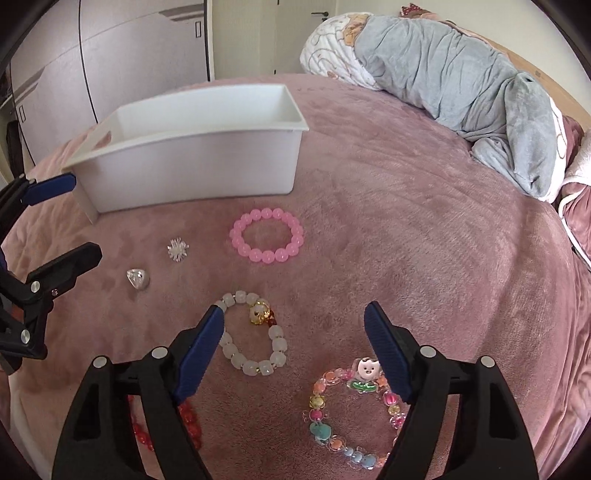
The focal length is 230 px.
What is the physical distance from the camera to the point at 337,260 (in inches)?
7.85

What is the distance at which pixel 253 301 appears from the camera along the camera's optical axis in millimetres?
172

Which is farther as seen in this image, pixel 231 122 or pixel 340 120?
pixel 340 120

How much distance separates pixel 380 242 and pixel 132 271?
0.243 m

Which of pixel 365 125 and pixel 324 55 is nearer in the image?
pixel 365 125

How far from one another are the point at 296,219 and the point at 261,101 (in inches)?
8.69

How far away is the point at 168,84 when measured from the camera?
1.140 metres

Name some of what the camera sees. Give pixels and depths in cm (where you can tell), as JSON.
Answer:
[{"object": "pink bed cover", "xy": [424, 240], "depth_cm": 21.3}, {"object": "white box", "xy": [192, 147], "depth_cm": 19.2}, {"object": "white bead bracelet", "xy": [255, 334]}, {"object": "colourful bracelet", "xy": [351, 410]}, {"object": "red bracelet", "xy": [188, 417]}, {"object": "pink bead bracelet", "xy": [266, 235]}]

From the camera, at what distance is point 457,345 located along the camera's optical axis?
0.461 ft

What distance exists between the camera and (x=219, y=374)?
130 mm

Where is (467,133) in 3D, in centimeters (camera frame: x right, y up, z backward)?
(55.4, 36.0, -50.5)

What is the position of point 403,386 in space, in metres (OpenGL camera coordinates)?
(0.038, -0.050, -0.062)

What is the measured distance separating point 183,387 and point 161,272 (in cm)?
15.1

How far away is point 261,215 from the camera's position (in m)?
0.236

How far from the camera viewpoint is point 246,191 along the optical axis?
0.849 ft

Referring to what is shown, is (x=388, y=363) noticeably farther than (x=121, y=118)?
No

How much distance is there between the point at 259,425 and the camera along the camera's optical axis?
10.6cm

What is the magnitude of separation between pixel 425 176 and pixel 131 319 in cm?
42.5
